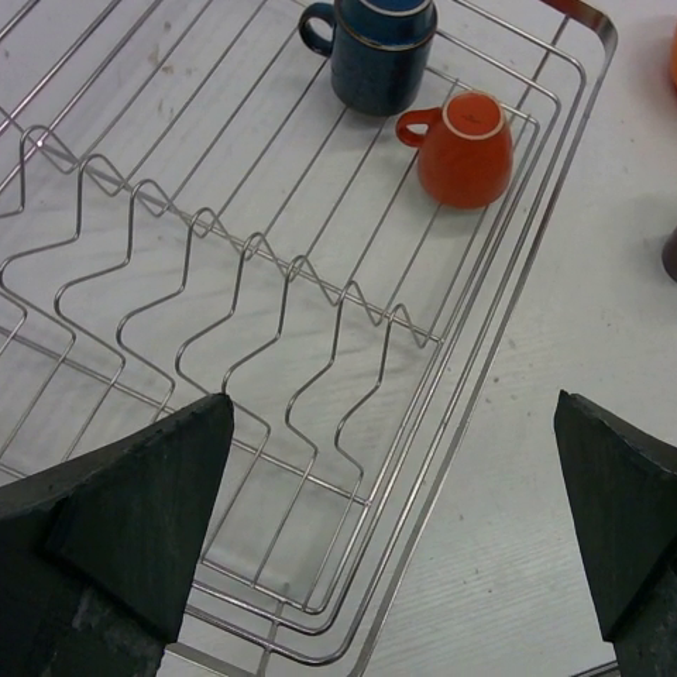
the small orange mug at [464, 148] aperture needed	6.3 centimetres
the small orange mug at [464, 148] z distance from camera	32.9 centimetres
